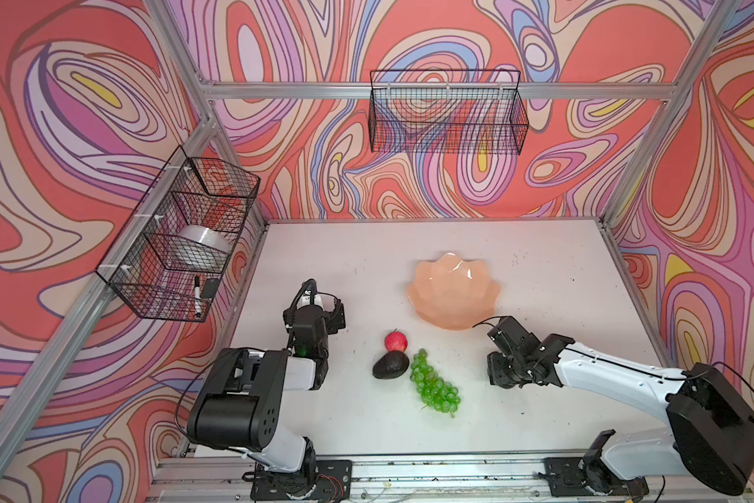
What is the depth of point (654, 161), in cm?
104.5
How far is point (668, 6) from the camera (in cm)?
80.8
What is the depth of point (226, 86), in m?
0.905
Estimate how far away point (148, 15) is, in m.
0.760
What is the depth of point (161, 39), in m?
0.793
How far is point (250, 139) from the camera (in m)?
1.033
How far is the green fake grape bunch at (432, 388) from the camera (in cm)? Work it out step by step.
Opposite edges: (410, 366), (455, 410)
True size ≈ 14.3 cm
Size in pixels = √((455 - 410)² + (410 - 366)²) = 63 px
Focal length ≈ 360 px
Depth = focal length · true size / size in pixels = 360 · 14.3 / 63 = 81.7 cm
